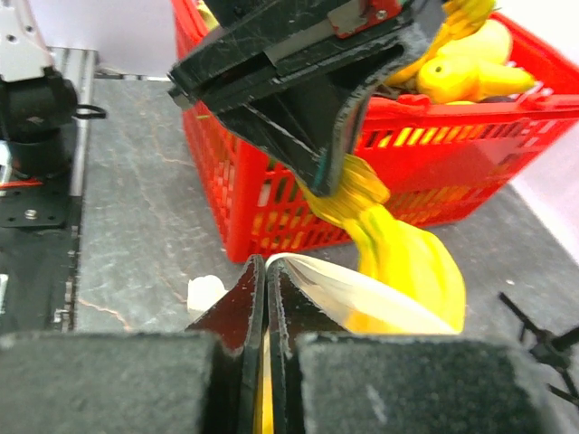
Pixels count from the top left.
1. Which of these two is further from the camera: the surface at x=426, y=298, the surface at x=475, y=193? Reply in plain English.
It would be the surface at x=475, y=193.
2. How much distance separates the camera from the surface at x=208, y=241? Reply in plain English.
Close to 47.5 cm.
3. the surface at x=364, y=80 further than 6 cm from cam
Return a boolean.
True
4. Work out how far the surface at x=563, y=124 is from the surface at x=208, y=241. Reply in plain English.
About 42.5 cm apart.
